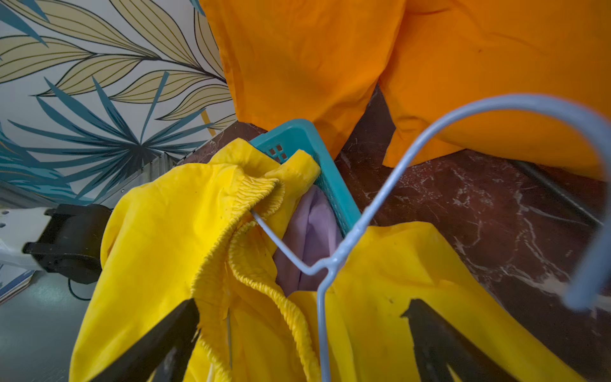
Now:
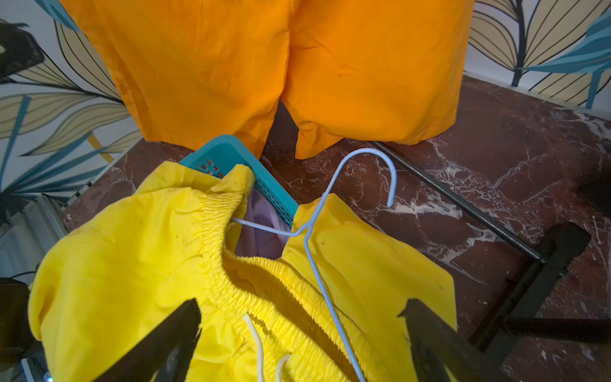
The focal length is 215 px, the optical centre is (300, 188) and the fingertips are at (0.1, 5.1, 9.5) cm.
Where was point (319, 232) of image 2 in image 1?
[382, 281]
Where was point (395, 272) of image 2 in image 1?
out of view
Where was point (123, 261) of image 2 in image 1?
[170, 227]
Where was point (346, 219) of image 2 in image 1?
[444, 276]
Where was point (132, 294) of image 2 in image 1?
[168, 263]
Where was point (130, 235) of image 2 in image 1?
[184, 202]
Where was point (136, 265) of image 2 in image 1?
[183, 234]
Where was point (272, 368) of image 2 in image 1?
out of view
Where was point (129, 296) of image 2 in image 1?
[165, 264]
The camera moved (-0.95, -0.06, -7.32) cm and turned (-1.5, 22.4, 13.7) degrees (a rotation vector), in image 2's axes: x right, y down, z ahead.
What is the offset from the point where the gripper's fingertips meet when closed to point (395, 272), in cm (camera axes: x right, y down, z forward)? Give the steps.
Same point in image 1: out of view, so can't triangulate
Estimated depth ~ 19.3 cm
Right of the camera ~ 8.6 cm
Down from the camera ~ 7.0 cm
Offset = (right, down, depth) - fingertips = (8.6, 7.0, 19.3) - (0.1, 5.1, 9.5) = (8.5, 1.9, 9.8) cm
Between the fingers? no
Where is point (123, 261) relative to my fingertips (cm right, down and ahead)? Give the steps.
Same point in image 1: (170, 227)
Lens distortion: small
Corrected for the turn = (170, 227) rotated by (1.5, -22.4, -13.7) degrees = (33, 291)
Shift in x = 33 - 123 = -90 px
Pixels from centre = 33 - 300 = -267 px
Depth = (focal length * move right - pixels from centre * move ahead) / shift = (215 * (-0.95) - (-267) * (-7.32)) / (-90) = (-204.25 - 1954.44) / (-90) = -2158.69 / (-90) = 24.0 cm
Right of the camera ~ -19.8 cm
Down from the camera ~ 7.7 cm
Offset = (right, down, depth) - fingertips = (-19.8, 7.7, 24.0) - (0.1, 5.1, 9.5) = (-19.9, 2.6, 14.5) cm
Between the fingers? no
